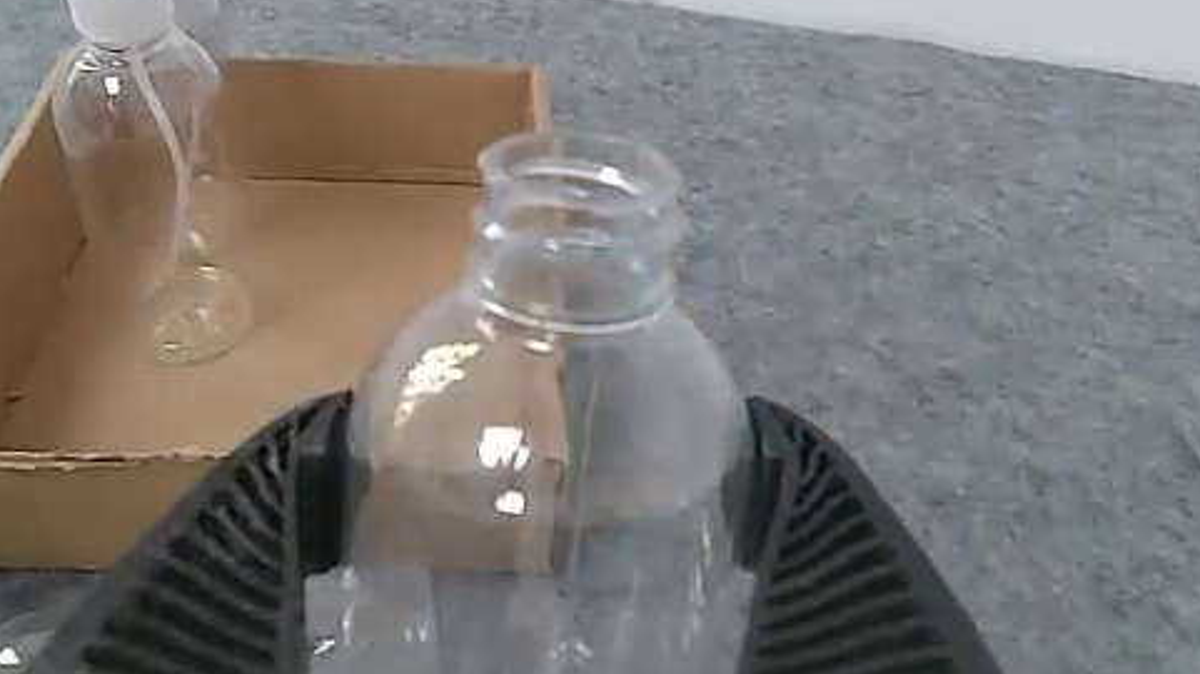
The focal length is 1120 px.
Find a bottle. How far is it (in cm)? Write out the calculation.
Pixel: (140, 88)
Endpoints: (53, 116), (219, 94)
Apparent size = √((219 - 53)² + (116 - 94)²) = 167 px
Physical size ≈ 4.0 cm
Depth = focal length · physical size / apparent size = 1120 · 4.0 / 167 = 26.8 cm
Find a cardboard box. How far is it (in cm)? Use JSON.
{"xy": [23, 433], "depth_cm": 30.5}
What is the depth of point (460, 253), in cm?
37.4
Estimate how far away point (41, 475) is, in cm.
24.8
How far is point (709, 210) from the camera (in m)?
0.406
